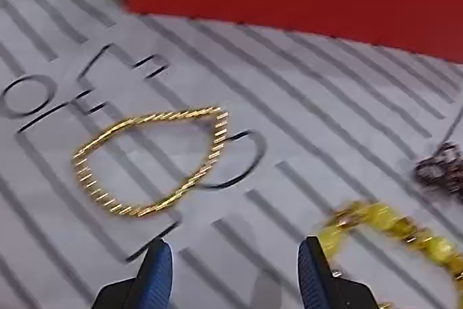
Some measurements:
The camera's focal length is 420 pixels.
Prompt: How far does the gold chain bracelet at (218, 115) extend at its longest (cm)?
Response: Approximately 6.6 centimeters.

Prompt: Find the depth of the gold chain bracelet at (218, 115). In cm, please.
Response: About 18.1 centimeters from the camera.

